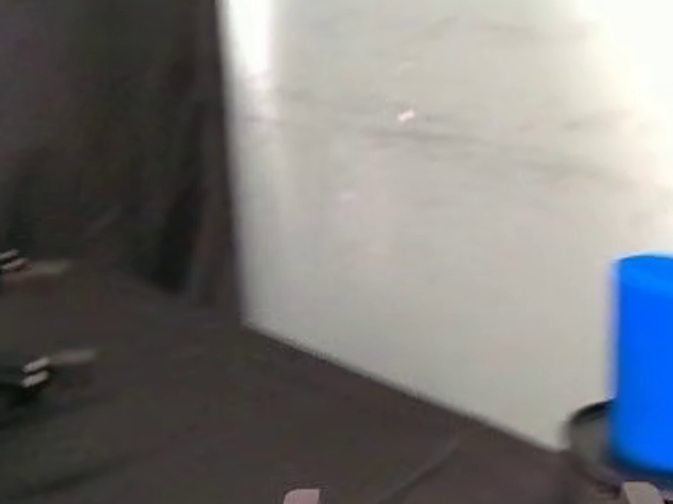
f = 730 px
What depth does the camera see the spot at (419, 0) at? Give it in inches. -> Roughly 33 in
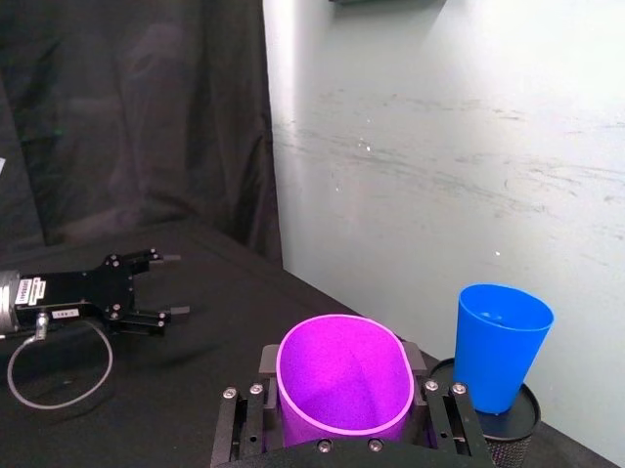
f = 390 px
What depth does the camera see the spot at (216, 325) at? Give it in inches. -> Roughly 21 in
